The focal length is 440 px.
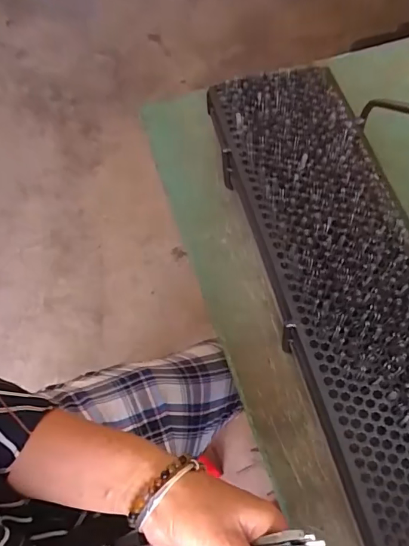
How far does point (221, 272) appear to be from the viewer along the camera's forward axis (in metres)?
0.489

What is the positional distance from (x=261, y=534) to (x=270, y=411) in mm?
146

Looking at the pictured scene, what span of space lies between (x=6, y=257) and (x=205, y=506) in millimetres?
1300

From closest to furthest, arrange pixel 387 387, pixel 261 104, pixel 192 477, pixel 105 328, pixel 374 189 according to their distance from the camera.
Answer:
pixel 192 477 < pixel 387 387 < pixel 374 189 < pixel 261 104 < pixel 105 328

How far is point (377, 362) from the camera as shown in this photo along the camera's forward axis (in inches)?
13.58

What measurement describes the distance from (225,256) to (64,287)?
33.69 inches

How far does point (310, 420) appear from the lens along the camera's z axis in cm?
39.3

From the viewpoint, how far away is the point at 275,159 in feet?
1.525

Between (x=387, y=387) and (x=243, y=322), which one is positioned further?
(x=243, y=322)

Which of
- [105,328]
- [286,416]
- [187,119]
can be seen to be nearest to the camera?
[286,416]

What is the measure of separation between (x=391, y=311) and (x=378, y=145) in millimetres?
278

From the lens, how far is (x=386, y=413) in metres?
0.325

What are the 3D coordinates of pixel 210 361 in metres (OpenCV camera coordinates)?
(0.011, 0.124, 0.600)

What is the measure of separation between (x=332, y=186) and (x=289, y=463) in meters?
0.270

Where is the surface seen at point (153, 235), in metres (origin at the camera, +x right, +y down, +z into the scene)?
(-0.135, -0.094, 1.345)

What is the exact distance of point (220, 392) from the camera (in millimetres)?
582

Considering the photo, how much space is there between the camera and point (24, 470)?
0.303m

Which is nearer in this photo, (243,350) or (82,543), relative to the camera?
(82,543)

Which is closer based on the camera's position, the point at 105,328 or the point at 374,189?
the point at 374,189

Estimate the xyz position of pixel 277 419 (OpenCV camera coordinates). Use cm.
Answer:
(6.9, 13.9, 39.4)

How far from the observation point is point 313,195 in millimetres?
438

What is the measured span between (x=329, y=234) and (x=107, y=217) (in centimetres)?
111.9

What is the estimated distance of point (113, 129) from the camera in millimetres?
1496
